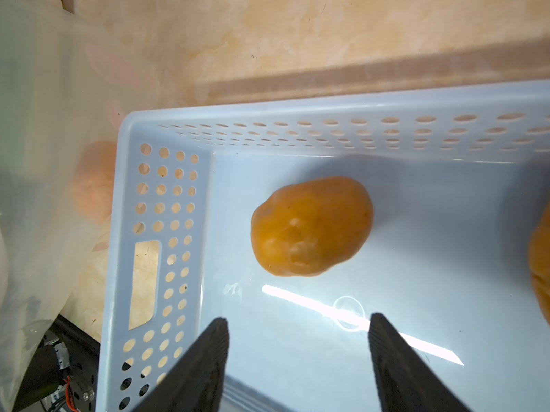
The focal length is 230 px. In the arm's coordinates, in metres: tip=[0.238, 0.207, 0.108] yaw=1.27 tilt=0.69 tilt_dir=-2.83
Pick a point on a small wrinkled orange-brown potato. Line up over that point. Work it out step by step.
Small wrinkled orange-brown potato: pixel (312, 222)
Spot straight below the gripper: (351, 278)
Offset right in the picture: about -0.009 m
Offset up in the picture: about 0.041 m
Picture right, in the arm's axes = (cos(yaw), sin(yaw)) = (cos(1.27), sin(1.27)) = (0.296, 0.955)
Picture up, in the arm's axes = (-sin(yaw), cos(yaw)) = (-0.955, 0.296)
Move = offset right * picture right + offset up * picture up = -0.009 * (0.296, 0.955) + 0.041 * (-0.955, 0.296) = (-0.042, 0.004) m
Target = tip + move = (0.238, 0.207) + (-0.042, 0.004) = (0.196, 0.211) m
Length of the move = sqrt((-0.042)^2 + 0.004^2) = 0.042 m
Lined up already (within 0.02 m)? 0.042 >= 0.02, so no
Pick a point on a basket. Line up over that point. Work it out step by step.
Basket: pixel (459, 158)
Spot straight below the gripper: (351, 278)
Offset right in the picture: about 0.073 m
Offset up in the picture: about 0.080 m
Picture right, in the arm's axes = (cos(yaw), sin(yaw)) = (cos(1.27), sin(1.27)) = (0.296, 0.955)
Picture up, in the arm's axes = (-sin(yaw), cos(yaw)) = (-0.955, 0.296)
Move = offset right * picture right + offset up * picture up = 0.073 * (0.296, 0.955) + 0.080 * (-0.955, 0.296) = (-0.055, 0.093) m
Target = tip + move = (0.238, 0.207) + (-0.055, 0.093) = (0.183, 0.300) m
Length of the move = sqrt((-0.055)^2 + 0.093^2) = 0.108 m
Lined up already (within 0.02 m)? 0.108 >= 0.02, so no
